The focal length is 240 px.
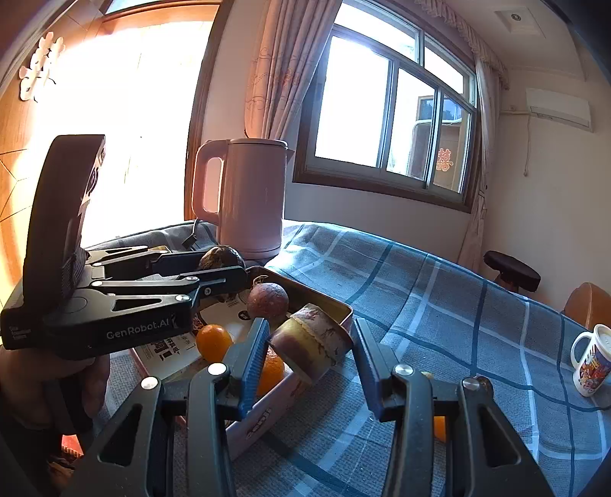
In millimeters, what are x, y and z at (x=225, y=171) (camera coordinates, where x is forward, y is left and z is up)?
(403, 157, 176)

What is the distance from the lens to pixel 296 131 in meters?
1.067

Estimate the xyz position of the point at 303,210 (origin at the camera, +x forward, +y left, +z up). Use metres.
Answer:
(1.263, 0.025, 0.287)

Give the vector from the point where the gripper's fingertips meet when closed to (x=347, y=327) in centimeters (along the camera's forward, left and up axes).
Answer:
(10.5, -4.0, -2.9)

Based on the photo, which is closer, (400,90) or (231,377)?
(231,377)

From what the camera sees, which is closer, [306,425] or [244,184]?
[306,425]

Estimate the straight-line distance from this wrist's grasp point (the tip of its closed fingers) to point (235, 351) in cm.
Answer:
5.0

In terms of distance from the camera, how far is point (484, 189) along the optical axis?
1761 millimetres

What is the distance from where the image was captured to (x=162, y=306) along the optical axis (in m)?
0.094

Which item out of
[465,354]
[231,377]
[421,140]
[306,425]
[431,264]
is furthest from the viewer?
[421,140]

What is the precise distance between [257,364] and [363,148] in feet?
5.019

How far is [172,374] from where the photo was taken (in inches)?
6.94

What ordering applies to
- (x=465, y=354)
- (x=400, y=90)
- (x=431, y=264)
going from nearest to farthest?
(x=465, y=354) → (x=431, y=264) → (x=400, y=90)

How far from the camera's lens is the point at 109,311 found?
76mm

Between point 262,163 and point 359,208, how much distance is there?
1.096 meters

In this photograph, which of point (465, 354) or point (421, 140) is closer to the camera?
point (465, 354)

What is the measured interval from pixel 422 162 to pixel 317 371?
6.388 ft

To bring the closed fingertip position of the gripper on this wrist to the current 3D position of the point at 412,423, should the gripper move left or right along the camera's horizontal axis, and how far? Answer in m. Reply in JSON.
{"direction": "right", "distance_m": 0.029}

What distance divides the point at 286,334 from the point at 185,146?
117.6 cm

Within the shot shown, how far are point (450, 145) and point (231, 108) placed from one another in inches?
73.39

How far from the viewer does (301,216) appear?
1.272 meters

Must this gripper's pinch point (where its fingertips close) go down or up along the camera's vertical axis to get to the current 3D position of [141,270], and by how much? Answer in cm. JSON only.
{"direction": "up", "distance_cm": 3.1}

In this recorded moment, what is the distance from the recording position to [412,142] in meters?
1.480

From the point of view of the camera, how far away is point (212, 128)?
0.907m

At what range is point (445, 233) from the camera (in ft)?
6.112

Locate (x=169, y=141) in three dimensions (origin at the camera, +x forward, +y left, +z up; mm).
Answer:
(889, 682, 597)

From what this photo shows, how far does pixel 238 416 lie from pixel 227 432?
0.064 metres
